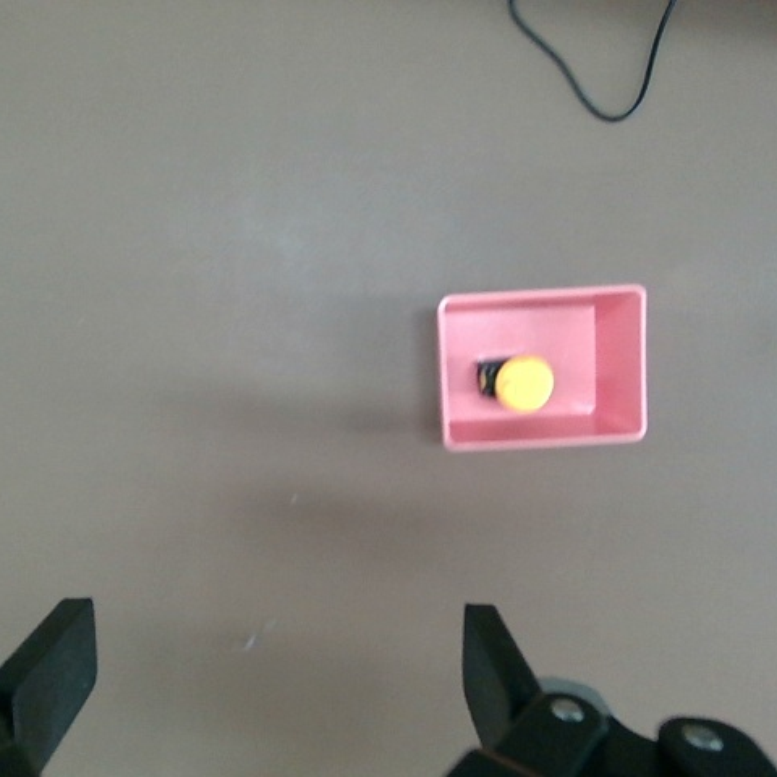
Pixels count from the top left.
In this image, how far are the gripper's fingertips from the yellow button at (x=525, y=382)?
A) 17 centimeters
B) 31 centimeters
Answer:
B
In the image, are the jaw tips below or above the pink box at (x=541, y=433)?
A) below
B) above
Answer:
A
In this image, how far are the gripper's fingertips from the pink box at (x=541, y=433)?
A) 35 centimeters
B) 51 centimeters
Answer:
A
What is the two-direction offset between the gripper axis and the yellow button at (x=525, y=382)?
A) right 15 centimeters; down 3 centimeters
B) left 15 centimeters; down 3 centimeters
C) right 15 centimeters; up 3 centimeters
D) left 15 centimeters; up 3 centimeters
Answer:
C
